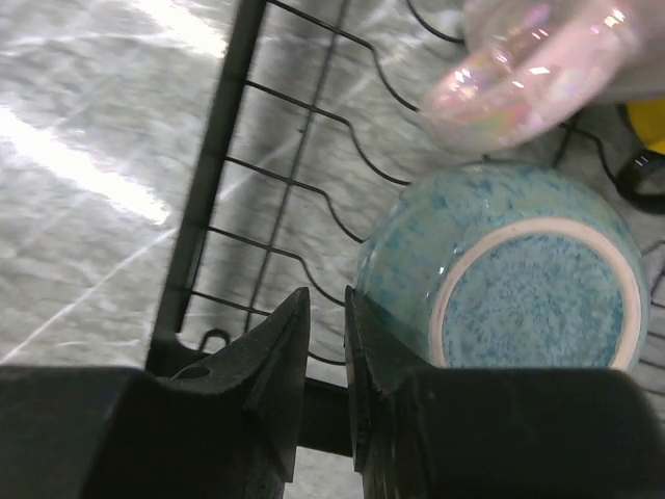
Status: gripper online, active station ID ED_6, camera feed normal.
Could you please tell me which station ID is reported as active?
The active station ID is ED_6.
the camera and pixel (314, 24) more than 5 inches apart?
Yes.
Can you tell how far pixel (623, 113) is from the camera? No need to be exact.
It's roughly 9 inches from the lens.
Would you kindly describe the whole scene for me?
A black wire rack sits on a shiny, grey, marbled surface. In it is an upside-down, speckled blue-green piece of crockery with a pale ring on its base, next to a glossy pink iridescent item with a handle-like curve. Part of something yellow shows at the right edge, and a dark gripper reaches in from the bottom.
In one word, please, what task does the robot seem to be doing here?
Grasping
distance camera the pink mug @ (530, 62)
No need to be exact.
4 inches or so.
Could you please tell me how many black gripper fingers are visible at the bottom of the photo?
There are two black gripper fingers visible.
